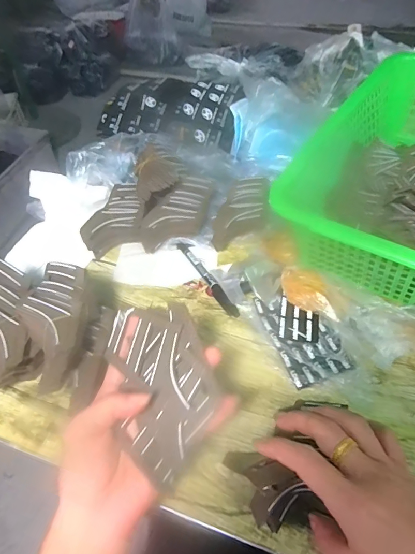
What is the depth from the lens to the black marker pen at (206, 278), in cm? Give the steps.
Edges: (180, 242), (236, 317)
Physical size across the view ≈ 11.4 cm
Apparent size = sqrt((236 - 180)^2 + (317 - 242)^2) = 94 px
Focal length ≈ 410 px
Depth = focal length * physical size / apparent size = 410 * 11.4 / 94 = 49.7 cm
